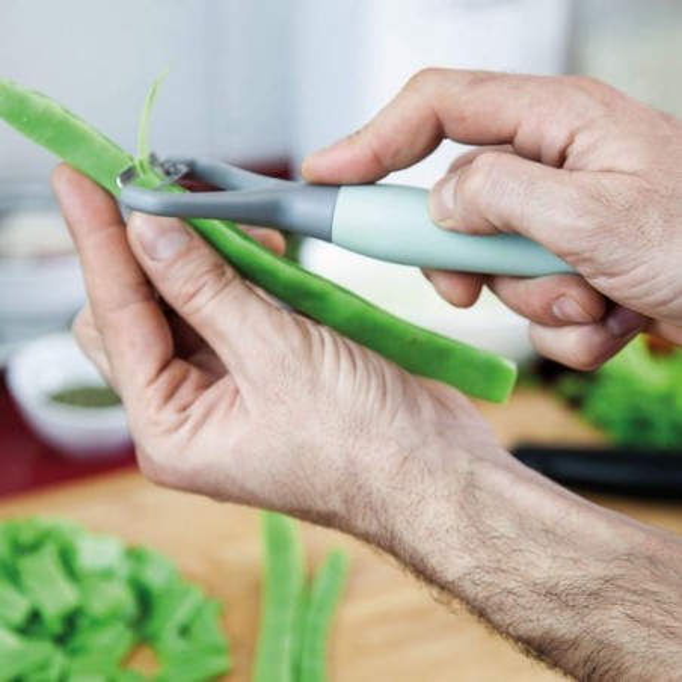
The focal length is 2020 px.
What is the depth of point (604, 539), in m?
0.760
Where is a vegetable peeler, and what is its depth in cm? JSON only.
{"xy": [335, 216], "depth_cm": 70.5}
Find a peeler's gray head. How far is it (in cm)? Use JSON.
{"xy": [236, 198], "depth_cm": 69.6}
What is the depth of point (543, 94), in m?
0.721
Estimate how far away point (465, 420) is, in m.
0.818
